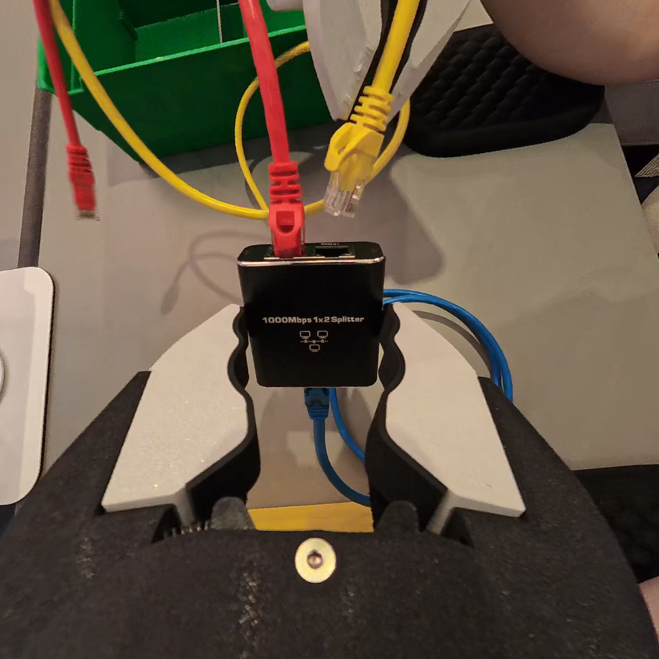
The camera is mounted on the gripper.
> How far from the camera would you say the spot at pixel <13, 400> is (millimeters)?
The depth is 302 mm.
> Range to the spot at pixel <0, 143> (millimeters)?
The spot at pixel <0, 143> sits about 373 mm away.
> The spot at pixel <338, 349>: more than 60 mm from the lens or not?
yep
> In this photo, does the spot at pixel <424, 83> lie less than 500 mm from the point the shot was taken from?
yep
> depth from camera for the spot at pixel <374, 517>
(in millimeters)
That's 252 mm.
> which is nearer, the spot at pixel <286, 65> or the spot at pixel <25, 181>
The spot at pixel <286, 65>, by the look of it.
